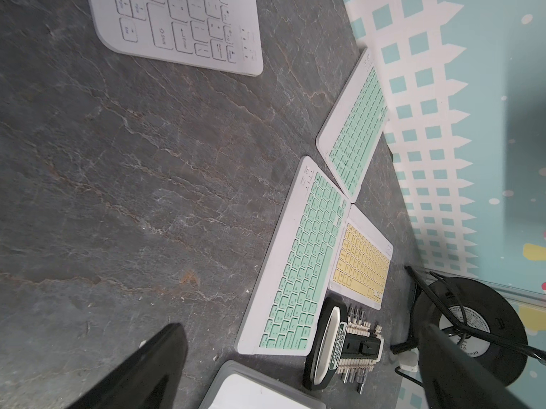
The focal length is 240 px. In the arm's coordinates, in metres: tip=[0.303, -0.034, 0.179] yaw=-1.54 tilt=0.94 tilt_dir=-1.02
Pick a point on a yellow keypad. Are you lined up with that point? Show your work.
Yellow keypad: pixel (362, 266)
Where the gripper would land if lowered vertically: (150, 260)
Error right in the image ≈ 0.379 m
Error up in the image ≈ -0.095 m
Image right, in the arm's axes = (cos(yaw), sin(yaw)) = (cos(-1.54), sin(-1.54)) = (0.031, -1.000)
Image up, in the arm's axes = (-sin(yaw), cos(yaw)) = (1.000, 0.031)
Move = error right × image right + error up × image up = 0.379 × (0.031, -1.000) + (-0.095) × (1.000, 0.031) = (-0.083, -0.382) m
New position = tip + move = (0.303, -0.034) + (-0.083, -0.382) = (0.220, -0.416) m
Distance to move = √((-0.083)² + (-0.382)²) = 0.391 m
Lined up (within 0.02 m)? 0.391 ≥ 0.02, so no
